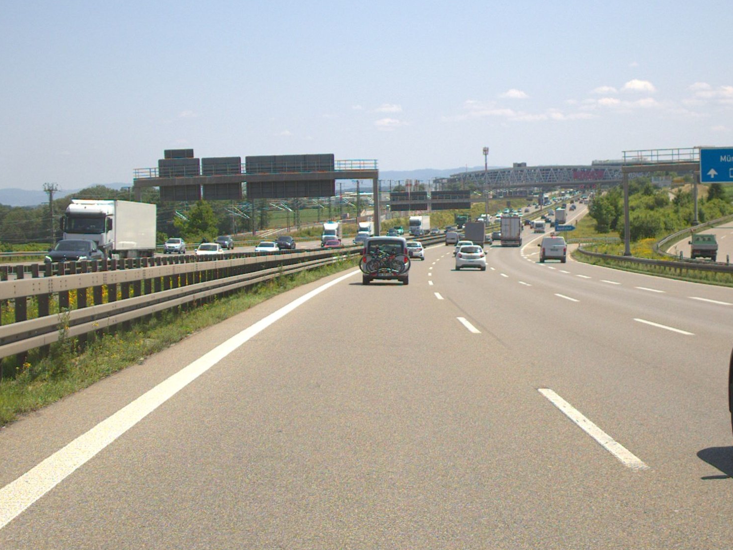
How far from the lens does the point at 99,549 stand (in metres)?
8.59

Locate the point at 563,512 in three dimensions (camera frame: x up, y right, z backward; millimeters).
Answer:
(-1367, 1144, -9840)

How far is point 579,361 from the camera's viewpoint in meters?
23.1

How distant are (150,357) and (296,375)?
2.77m

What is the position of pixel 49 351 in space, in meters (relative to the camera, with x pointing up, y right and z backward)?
(-0.80, -3.34, -17.90)

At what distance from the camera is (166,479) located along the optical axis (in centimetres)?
1117

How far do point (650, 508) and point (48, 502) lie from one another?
11.7 ft

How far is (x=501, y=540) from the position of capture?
9.04 m

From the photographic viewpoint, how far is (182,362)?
71.6 feet

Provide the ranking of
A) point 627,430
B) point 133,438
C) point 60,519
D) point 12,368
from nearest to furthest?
1. point 60,519
2. point 133,438
3. point 627,430
4. point 12,368

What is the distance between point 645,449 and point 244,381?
7058 millimetres

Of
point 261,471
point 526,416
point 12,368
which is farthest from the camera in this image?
point 12,368

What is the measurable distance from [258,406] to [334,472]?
15.6ft

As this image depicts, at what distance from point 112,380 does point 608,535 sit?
10.5 metres

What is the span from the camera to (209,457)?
40.1 ft

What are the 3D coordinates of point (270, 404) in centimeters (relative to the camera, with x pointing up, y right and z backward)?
(-124, -93, -1638)

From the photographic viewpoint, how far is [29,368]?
1894cm

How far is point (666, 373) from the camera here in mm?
20732

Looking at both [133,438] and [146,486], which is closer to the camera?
[146,486]

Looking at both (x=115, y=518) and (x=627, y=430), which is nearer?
(x=115, y=518)

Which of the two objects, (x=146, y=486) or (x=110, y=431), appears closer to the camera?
(x=146, y=486)

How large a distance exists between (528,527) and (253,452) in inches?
145

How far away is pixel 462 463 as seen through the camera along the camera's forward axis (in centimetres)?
1211
